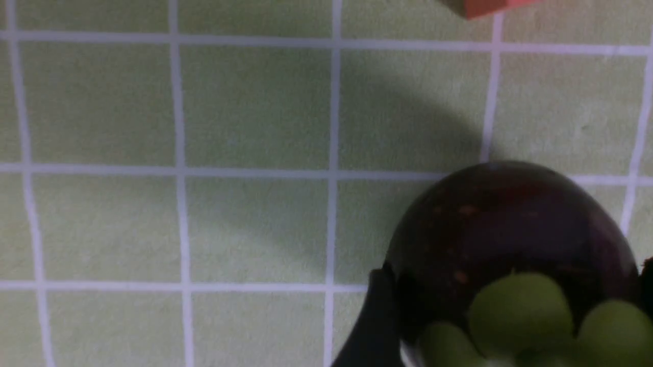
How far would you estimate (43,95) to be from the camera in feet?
0.49

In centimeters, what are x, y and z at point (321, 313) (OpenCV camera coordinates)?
(-0.5, 4.4, 16.7)

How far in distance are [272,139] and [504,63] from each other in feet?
0.25

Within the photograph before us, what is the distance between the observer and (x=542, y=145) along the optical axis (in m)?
0.15

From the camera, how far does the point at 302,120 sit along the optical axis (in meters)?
0.15

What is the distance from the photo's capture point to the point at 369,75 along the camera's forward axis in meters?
0.15

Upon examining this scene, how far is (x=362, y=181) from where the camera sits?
0.506 feet

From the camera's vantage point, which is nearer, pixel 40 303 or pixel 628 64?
pixel 628 64

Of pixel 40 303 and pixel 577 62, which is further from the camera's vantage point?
pixel 40 303

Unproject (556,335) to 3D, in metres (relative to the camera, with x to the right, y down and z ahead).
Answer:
(0.045, 0.029, 0.095)

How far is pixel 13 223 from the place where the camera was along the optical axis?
15.8 centimetres

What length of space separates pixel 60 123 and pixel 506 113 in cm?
14.3

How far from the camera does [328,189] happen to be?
155 mm

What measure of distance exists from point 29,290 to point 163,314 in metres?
0.05

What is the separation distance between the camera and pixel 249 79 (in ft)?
0.48

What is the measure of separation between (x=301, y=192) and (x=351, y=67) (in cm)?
4.4
